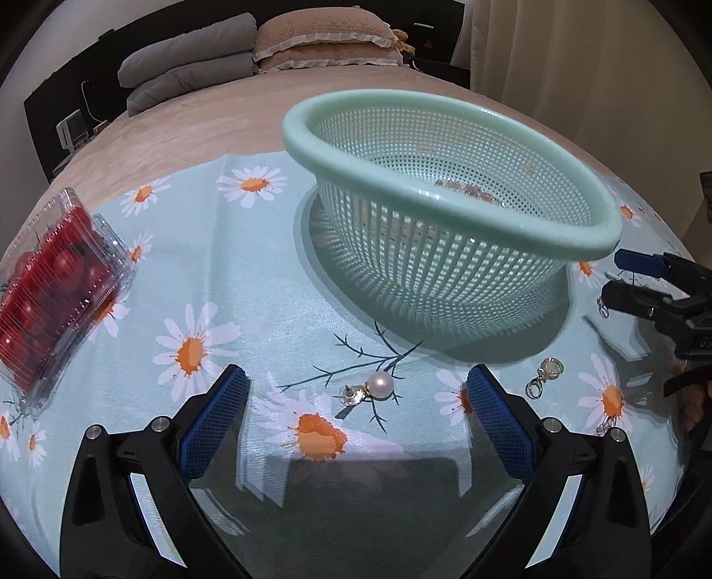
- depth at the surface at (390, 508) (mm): 83
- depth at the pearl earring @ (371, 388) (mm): 117
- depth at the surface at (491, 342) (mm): 135
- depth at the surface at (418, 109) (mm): 201
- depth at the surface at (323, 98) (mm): 156
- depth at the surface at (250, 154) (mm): 242
